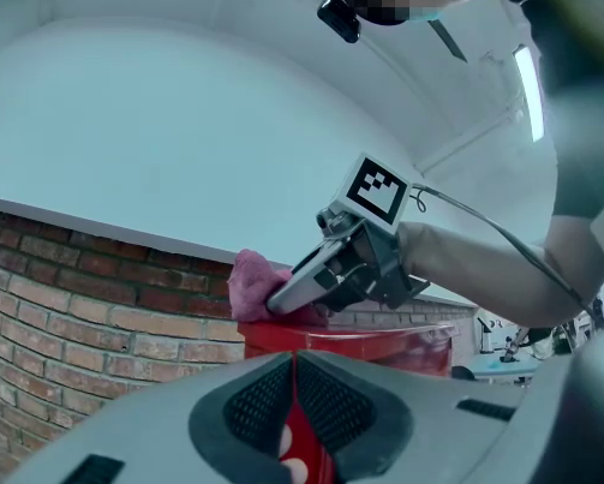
What's the depth of the spot at [442, 280] in this frame? Answer in centimeters.
20.6
How far is the spot at [353, 276] from me, looking through this camera? Answer in centimeters.
18.5
If I'm looking through this camera, how far away is the spot at [352, 133]? Answer in centimeters.
106.6
From the camera, how far is the spot at [228, 195]? Answer in centimeters.
42.8
